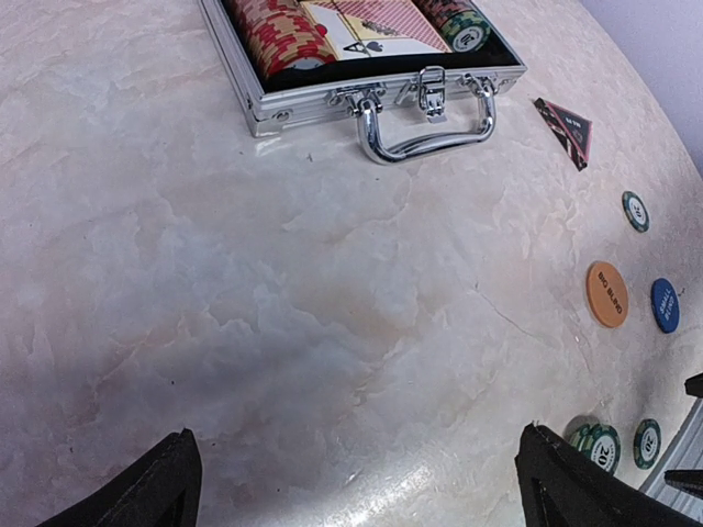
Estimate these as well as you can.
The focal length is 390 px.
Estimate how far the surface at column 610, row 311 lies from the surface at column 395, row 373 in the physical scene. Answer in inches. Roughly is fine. 7 inches
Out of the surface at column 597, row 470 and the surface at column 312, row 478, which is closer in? the surface at column 597, row 470
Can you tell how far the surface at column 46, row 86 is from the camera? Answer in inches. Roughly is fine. 7 inches
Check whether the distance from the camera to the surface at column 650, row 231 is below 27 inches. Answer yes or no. yes
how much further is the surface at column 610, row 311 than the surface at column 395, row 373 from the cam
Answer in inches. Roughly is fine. 2 inches
